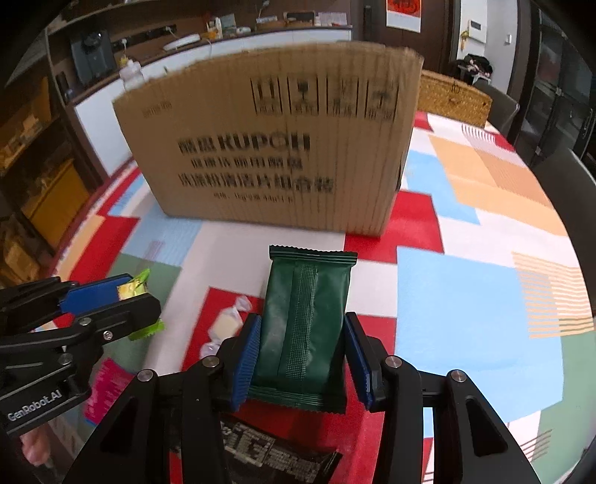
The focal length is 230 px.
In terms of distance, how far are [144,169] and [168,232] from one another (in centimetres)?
7.6

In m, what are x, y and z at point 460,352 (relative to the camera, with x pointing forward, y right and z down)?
(0.131, 0.120, 0.072)

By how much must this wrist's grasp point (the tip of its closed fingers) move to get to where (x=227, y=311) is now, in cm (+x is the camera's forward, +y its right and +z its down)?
(2.5, -5.3, 0.3)

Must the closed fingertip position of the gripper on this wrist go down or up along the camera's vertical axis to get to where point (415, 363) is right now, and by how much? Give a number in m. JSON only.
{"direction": "down", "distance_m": 0.038}

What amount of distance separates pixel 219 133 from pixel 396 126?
0.111m

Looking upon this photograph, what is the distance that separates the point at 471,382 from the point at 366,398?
40 millimetres

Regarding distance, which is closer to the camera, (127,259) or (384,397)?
(384,397)

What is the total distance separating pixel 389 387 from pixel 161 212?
0.283 m

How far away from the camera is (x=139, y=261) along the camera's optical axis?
20.0cm

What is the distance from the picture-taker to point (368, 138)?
0.383ft

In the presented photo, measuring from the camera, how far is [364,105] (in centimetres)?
10.0

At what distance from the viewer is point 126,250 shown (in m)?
0.211

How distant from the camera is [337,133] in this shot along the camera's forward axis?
0.119 metres

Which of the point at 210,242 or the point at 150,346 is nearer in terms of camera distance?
the point at 150,346

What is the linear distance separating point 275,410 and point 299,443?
28 mm

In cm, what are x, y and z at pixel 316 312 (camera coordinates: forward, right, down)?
(11.5, 0.8, 2.9)

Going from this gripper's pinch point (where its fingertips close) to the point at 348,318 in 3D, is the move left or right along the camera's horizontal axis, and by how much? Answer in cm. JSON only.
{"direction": "right", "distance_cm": 2.3}

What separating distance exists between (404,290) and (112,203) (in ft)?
1.355

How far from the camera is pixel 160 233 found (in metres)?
0.219

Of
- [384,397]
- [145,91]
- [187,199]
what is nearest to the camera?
[384,397]

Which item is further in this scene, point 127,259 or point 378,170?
point 127,259

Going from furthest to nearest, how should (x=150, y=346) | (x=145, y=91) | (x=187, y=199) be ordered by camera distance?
(x=187, y=199) > (x=150, y=346) > (x=145, y=91)

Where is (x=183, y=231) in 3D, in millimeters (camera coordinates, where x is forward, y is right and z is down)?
(217, -123, -26)

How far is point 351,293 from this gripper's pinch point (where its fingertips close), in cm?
5.4

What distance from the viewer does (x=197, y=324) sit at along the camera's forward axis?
0.160 m

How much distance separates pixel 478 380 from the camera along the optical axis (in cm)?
11.6

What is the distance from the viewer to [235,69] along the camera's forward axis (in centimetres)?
9.1
